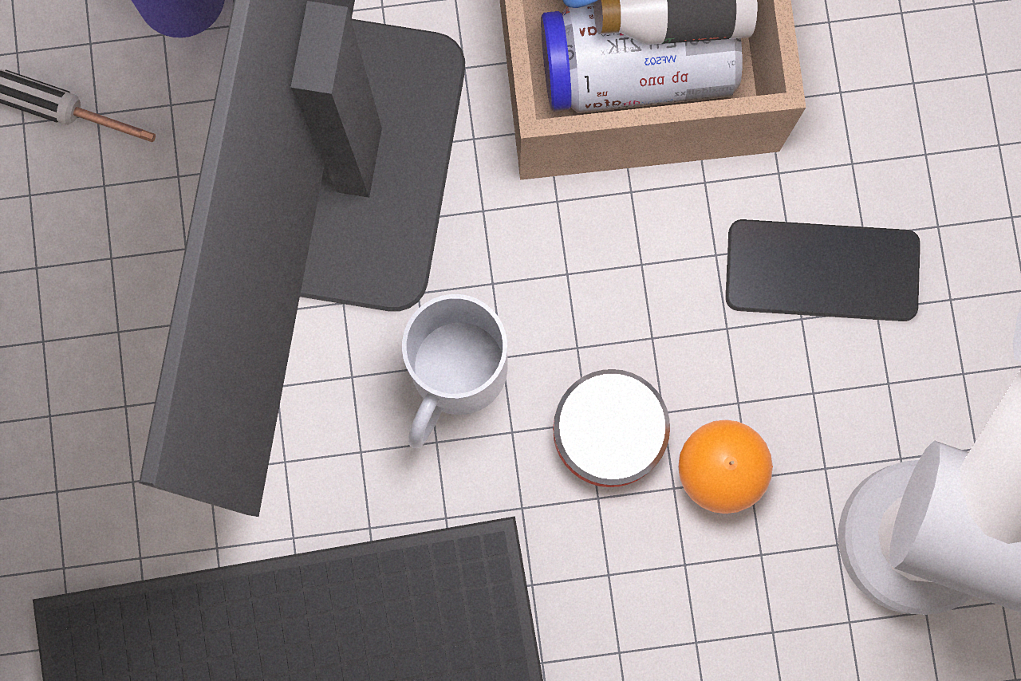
Can you tell how far the screwdriver at (55, 104) is from the camera? (Unit: m) A rough figure will do. Digits only. 1.3
Along the viewing direction, how far away is the mug at (453, 359)? (Unit: m) A rough figure will do. Digits only. 1.3
please estimate depth for the jar at (629, 66)
(Unit: m) A rough figure will do. Digits only. 1.2
Please report the distance between the lens and the can at (611, 427). (Unit: m) A rough figure will do. Digits only. 1.2
Say the depth of point (486, 343). (Unit: m) A rough figure will do. Digits only. 1.3
Camera-to-point (68, 63) range? (Unit: m) A rough figure will do. Digits only. 1.3
